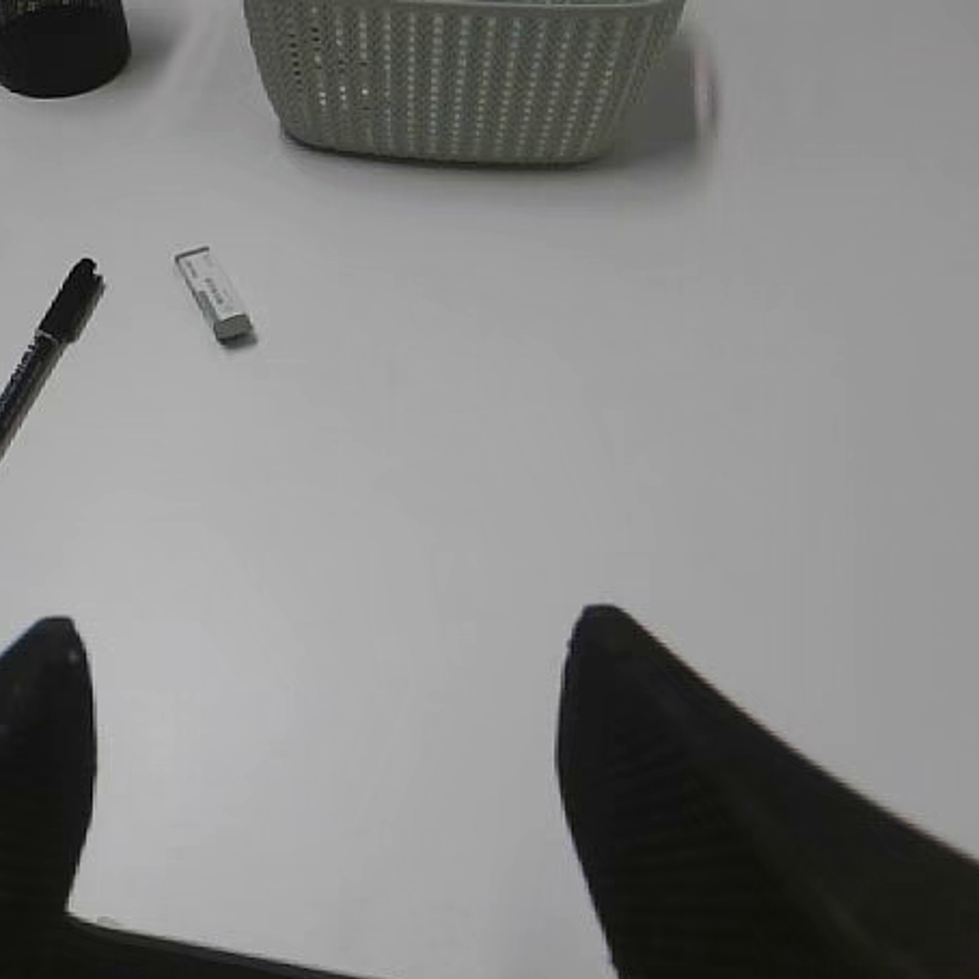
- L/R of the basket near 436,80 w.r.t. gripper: Right
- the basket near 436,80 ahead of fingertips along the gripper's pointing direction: 40.8 cm
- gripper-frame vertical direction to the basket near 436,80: Up
